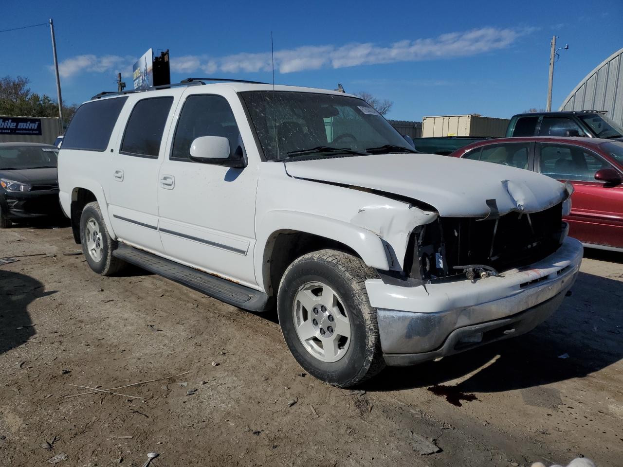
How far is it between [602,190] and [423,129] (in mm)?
19401

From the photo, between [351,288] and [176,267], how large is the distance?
7.25 feet

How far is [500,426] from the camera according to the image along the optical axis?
2801 millimetres

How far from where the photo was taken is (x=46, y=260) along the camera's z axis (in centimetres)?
663

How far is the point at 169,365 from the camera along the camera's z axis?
11.7ft

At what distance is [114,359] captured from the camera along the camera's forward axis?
3.67 m

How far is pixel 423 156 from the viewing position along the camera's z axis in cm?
402

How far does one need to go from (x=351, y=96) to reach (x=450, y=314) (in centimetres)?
276

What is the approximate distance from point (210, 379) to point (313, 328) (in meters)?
0.80

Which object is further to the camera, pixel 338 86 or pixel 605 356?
pixel 338 86

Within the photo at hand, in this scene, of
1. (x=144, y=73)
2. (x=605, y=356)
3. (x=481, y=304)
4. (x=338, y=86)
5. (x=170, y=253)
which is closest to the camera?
(x=481, y=304)

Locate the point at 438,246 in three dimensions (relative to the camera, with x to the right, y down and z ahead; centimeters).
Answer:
(71, 7, 275)

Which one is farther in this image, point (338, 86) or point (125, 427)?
point (338, 86)

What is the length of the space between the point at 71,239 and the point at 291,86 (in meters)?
5.59

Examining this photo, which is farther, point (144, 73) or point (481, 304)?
point (144, 73)

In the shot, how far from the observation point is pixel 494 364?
3.60 m

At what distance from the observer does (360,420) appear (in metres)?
2.87

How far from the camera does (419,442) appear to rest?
2654 millimetres

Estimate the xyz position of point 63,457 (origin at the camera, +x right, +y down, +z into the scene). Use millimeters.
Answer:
(-1274, 1149, 2533)

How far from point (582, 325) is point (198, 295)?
3.63 metres

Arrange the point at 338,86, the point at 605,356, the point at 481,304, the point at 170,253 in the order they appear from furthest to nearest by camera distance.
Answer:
the point at 338,86
the point at 170,253
the point at 605,356
the point at 481,304

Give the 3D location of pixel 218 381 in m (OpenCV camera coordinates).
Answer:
(-0.62, 1.00, 3.32)

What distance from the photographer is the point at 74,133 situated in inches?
236
